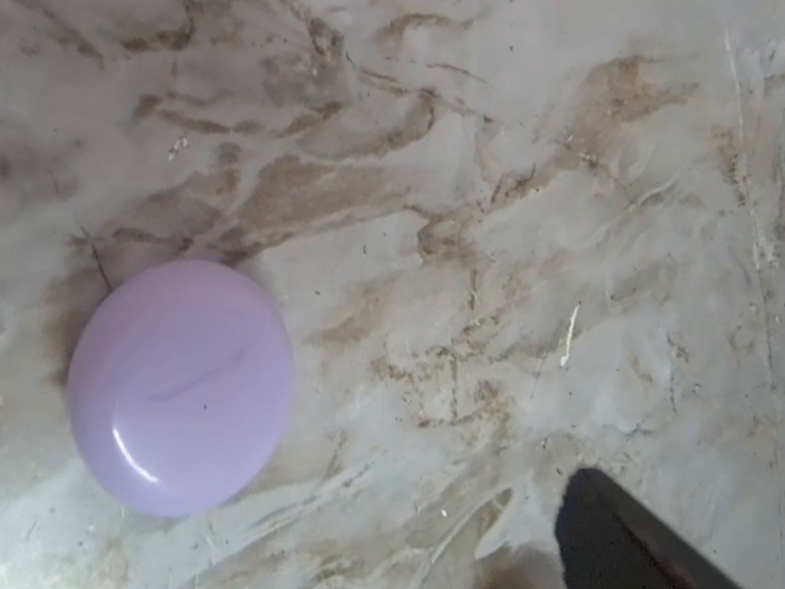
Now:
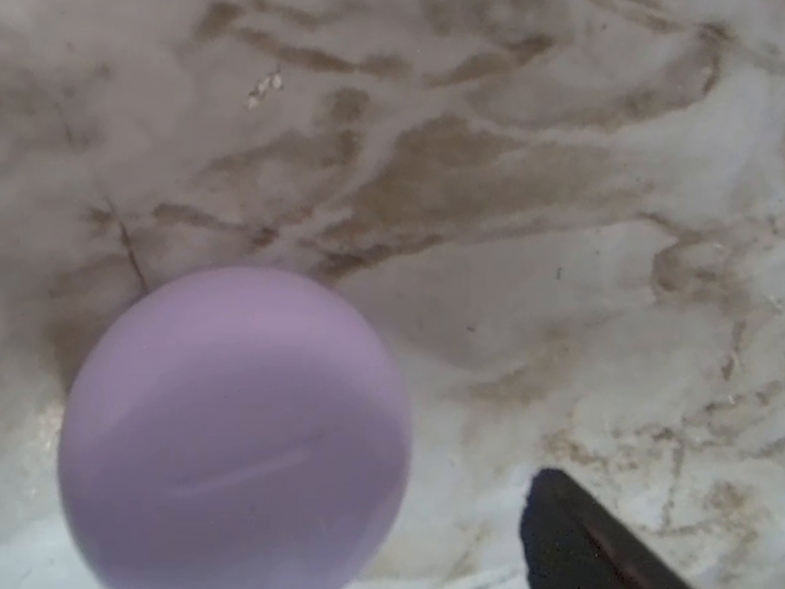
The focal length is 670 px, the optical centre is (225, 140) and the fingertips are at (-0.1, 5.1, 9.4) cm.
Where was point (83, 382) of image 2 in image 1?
[78, 355]
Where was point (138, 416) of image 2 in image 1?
[123, 363]
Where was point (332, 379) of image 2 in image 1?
[242, 320]
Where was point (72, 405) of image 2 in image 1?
[72, 373]
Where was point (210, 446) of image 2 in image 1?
[178, 367]
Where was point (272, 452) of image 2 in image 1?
[215, 366]
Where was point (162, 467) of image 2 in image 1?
[150, 385]
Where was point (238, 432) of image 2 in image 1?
[194, 356]
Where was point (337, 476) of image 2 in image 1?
[255, 377]
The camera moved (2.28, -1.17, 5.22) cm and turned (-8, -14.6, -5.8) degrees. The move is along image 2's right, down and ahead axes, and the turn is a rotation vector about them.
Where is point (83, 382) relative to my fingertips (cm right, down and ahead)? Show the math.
In image 1: (78, 355)
Lens distortion: small
With the camera's turn undone = (78, 355) rotated by (8, 14.6, 5.8) degrees = (238, 245)
Disparity in x = 238 - 83 = 155 px
Pixels from centre = 238 - 225 = 13 px
Depth = (focal length * move right - pixels from centre * move ahead) / disparity = (670 * 2.28 - 13 * 5.22) / 155 = (1527.6 - 67.86) / 155 = 1459.74 / 155 = 9.4 cm
Right of the camera ≈ -2.0 cm
Down from the camera ≈ 3.2 cm
Offset = (right, down, depth) - fingertips = (-2.0, 3.2, 9.4) - (-0.1, 5.1, 9.4) = (-1.9, -1.9, 0.0) cm
Is that point where the fingertips would close? maybe
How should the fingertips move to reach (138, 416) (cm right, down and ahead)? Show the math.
In image 1: (123, 363)
Lens distortion: small
With the camera's turn undone = (123, 363) rotated by (8, 14.6, 5.8) degrees = (279, 259)
Disparity in y = 259 - 416 = -157 px
Pixels from centre = 259 - 140 = 119 px
Depth = (focal length * move down - pixels from centre * move ahead) / disparity = (670 * (-1.17) - 119 * 5.22) / (-157) = (-783.9 - 621.18) / (-157) = -1405.08 / (-157) = 8.9 cm
Right of the camera ≈ -1.2 cm
Down from the camera ≈ 3.4 cm
Offset = (right, down, depth) - fingertips = (-1.2, 3.4, 8.9) - (-0.1, 5.1, 9.4) = (-1.1, -1.7, -0.5) cm
Is that point where the fingertips would close? maybe
